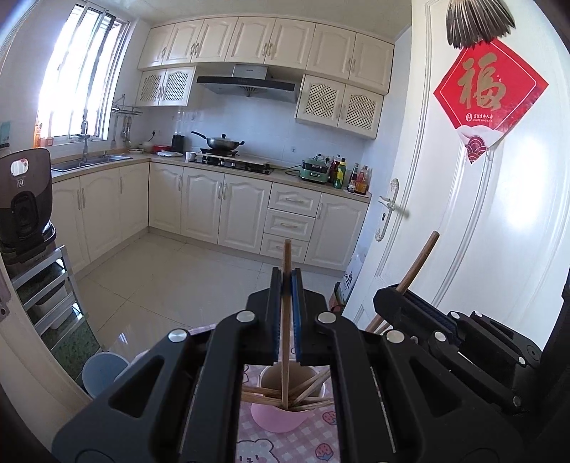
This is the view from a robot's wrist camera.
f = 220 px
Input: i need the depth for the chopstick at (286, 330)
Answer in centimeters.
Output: 11.4 cm
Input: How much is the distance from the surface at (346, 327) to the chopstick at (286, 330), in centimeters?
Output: 5.4 cm
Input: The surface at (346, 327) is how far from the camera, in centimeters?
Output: 7.2 cm
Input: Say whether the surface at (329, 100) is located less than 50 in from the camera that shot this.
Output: No
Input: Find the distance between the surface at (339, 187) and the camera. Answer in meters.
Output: 1.868 m
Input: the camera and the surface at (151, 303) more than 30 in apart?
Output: Yes
